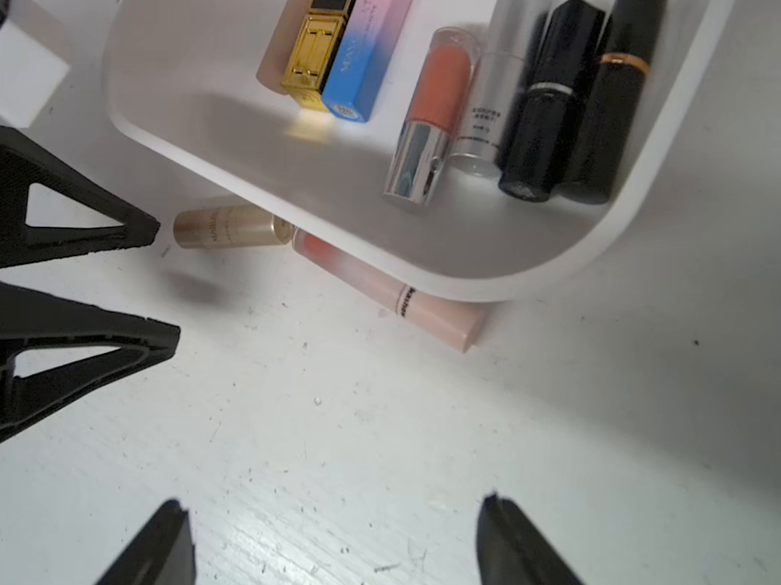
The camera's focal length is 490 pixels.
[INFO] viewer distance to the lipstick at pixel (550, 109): 7.6 in.
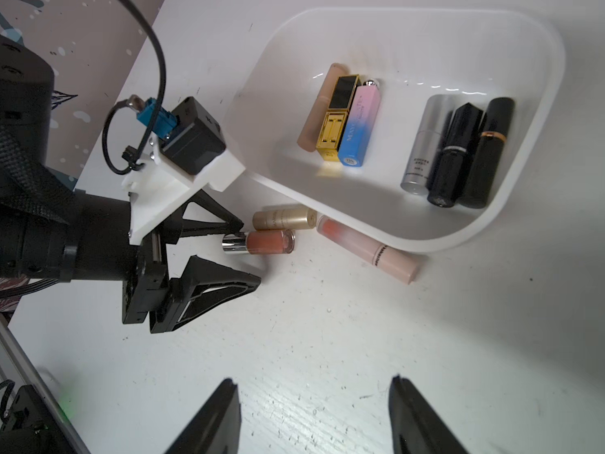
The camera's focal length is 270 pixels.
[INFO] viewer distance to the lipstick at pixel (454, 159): 8.3 in.
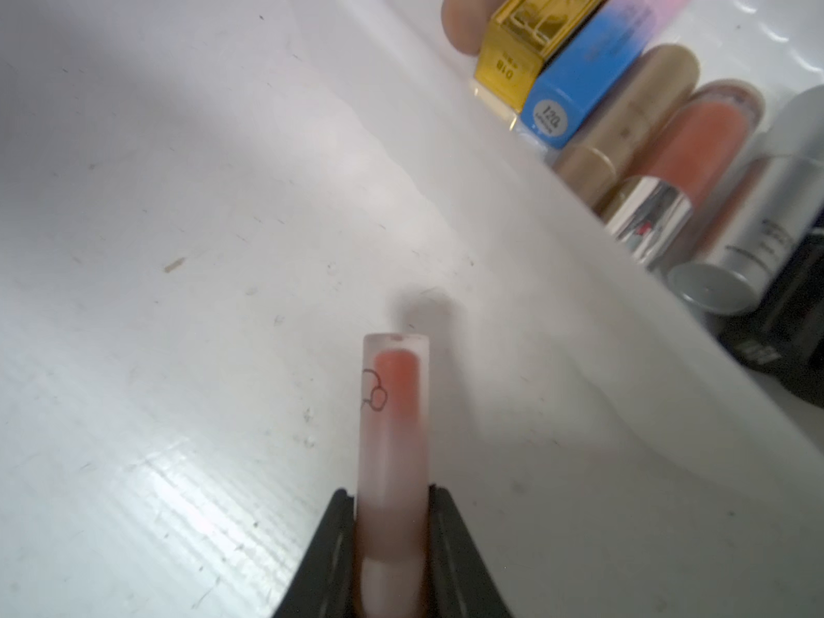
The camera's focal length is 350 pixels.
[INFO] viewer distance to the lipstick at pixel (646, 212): 4.3 in.
